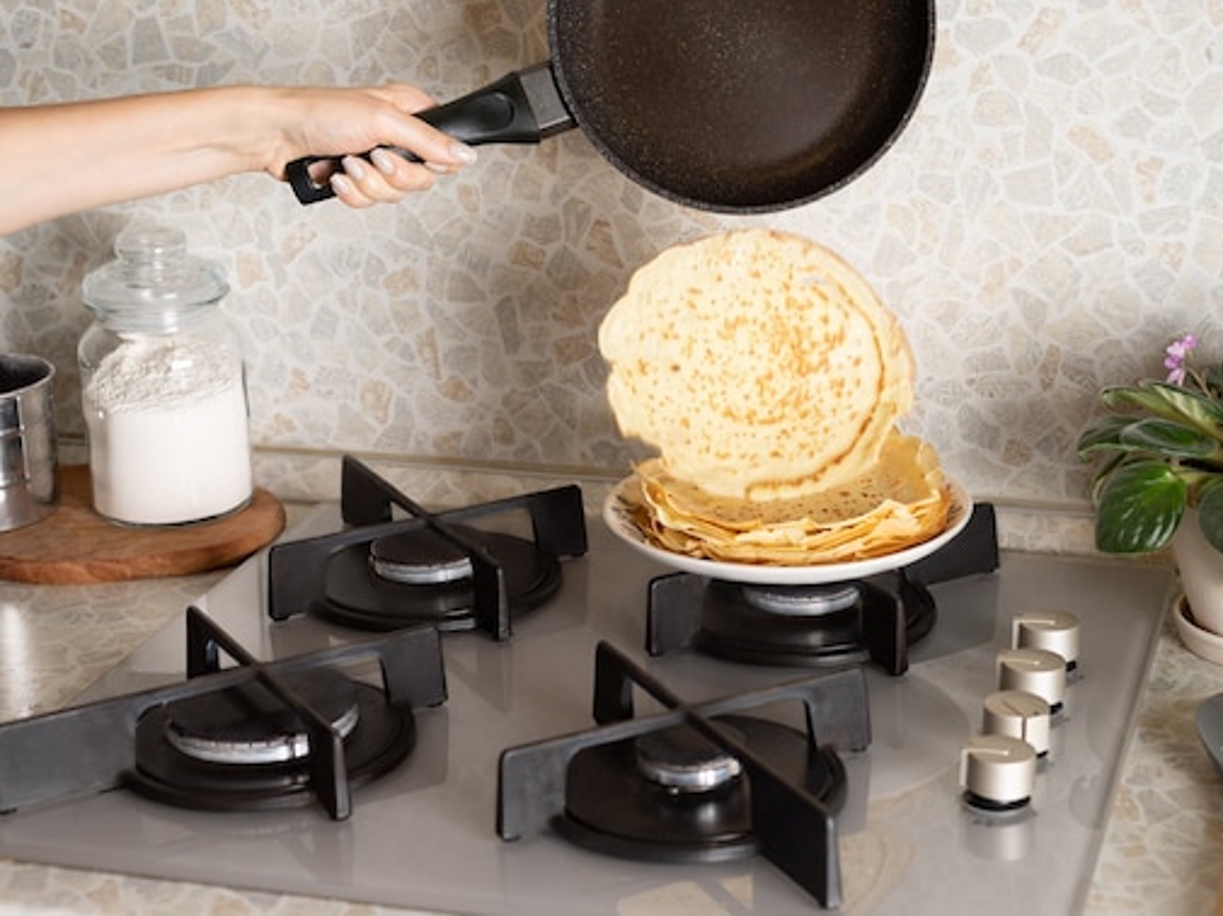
required jaw opening for the jar lid = 0.09 m
the glass jar with flour breadth = 0.11 m
depth of the black non-stick frying pan at (720, 27) = 1.89 m
distance from camera to the glass jar with flour = 1.97 m
lens-to-jar lid distance = 1.99 m
